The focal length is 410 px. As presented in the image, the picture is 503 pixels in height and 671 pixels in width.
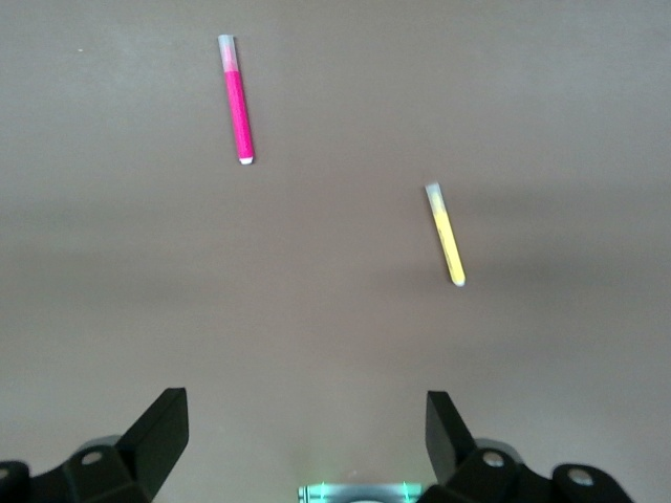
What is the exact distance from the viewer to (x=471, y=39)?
16.70 inches

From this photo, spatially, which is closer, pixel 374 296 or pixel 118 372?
pixel 374 296

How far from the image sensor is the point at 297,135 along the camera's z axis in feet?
1.505

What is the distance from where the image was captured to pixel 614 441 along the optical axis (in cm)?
59.5

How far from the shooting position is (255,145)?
1.517 feet

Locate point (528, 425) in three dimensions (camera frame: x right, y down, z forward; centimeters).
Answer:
(27.9, 25.3, 58.8)

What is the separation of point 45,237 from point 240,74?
1.043 feet

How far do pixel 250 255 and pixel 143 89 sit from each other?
220 mm

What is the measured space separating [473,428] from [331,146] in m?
0.448

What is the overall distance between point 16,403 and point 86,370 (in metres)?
0.129

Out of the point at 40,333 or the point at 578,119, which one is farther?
the point at 40,333

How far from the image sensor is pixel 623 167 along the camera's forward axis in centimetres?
46.5

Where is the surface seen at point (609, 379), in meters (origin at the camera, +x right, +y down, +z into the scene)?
(0.379, 0.177, 0.561)

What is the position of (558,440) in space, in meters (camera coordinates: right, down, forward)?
(0.326, 0.278, 0.596)

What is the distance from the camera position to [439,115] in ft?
1.475

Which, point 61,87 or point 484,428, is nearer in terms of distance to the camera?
point 61,87

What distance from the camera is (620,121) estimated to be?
1.473 ft

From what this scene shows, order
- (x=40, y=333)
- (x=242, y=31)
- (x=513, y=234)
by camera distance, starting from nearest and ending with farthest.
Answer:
(x=242, y=31), (x=513, y=234), (x=40, y=333)

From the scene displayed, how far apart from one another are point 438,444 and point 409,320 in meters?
0.410

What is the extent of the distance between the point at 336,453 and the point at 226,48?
561 mm

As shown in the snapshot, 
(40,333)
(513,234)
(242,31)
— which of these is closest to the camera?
(242,31)

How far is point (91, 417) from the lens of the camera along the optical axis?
591mm

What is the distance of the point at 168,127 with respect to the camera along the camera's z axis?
0.457 meters
